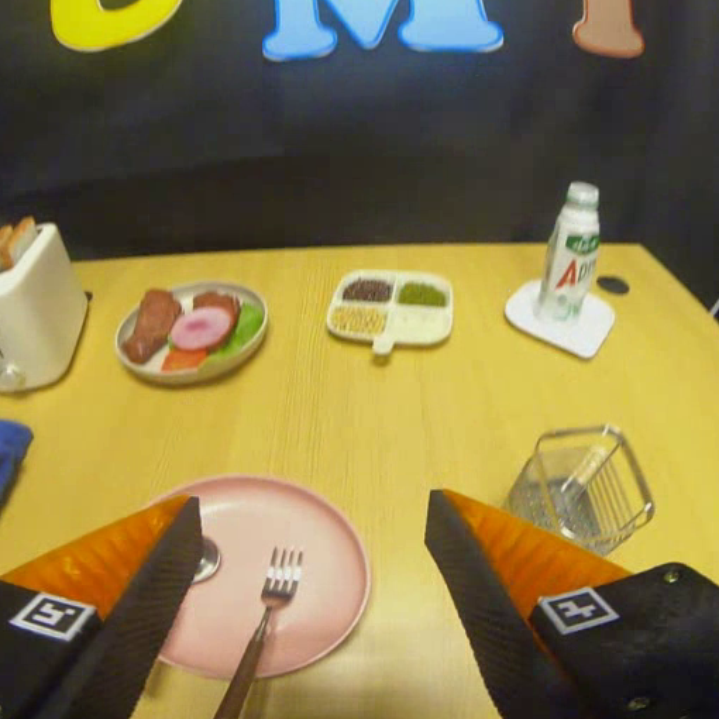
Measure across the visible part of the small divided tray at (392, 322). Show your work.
Real size ≈ 15.6 cm
Edge pixels: (327, 312), (453, 312)
Apparent size = 453 - 327 = 126 px
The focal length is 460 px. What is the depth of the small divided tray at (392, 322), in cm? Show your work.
Depth = focal length * real size / apparent size = 460 * 15.6 / 126 = 57.0 cm
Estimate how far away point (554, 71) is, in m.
0.536
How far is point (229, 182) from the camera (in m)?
0.705
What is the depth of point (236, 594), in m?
0.275
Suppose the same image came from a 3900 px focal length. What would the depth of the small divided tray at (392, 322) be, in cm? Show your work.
Depth = focal length * real size / apparent size = 3900 * 15.6 / 126 = 482.9 cm
